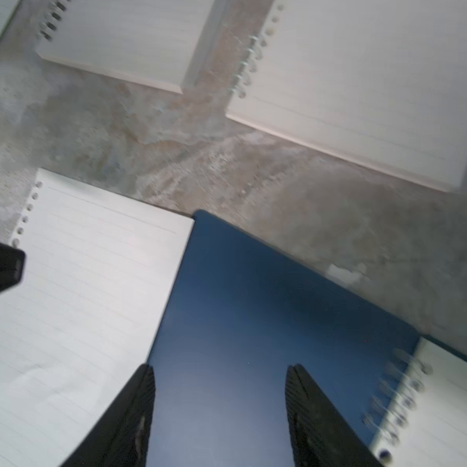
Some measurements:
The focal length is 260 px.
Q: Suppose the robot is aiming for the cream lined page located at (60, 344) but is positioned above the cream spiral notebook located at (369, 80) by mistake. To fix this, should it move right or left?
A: Left
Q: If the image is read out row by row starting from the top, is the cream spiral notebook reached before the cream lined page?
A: Yes
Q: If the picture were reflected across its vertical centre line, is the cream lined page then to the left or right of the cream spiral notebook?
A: Right
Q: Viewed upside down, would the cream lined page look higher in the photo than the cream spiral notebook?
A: Yes
